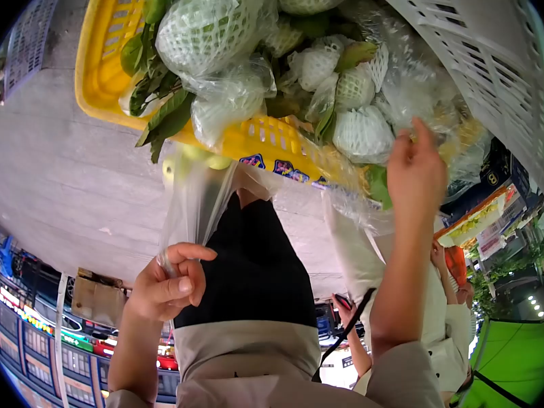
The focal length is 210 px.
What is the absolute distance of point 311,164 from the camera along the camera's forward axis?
0.331 meters

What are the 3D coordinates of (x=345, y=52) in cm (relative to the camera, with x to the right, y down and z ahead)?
(10.6, -22.6, 23.8)

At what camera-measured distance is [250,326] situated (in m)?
0.354

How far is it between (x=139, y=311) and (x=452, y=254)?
129.7cm

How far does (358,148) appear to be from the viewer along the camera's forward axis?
0.314 m

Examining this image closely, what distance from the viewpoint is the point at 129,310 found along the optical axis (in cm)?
21.7

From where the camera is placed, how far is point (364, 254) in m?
0.683

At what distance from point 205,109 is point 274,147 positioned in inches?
5.14

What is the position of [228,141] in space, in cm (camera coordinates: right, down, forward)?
(-5.9, -8.5, 27.2)

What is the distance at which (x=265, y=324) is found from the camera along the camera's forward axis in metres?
0.361

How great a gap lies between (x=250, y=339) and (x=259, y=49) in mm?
497

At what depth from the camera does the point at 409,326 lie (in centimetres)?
25.1

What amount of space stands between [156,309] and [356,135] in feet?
1.272

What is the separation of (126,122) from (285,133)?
0.250 metres

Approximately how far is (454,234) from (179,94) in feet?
4.325

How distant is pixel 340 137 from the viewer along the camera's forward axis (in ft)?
1.074

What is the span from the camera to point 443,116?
227mm

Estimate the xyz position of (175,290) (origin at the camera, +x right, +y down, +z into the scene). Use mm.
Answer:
(-106, 93, 198)
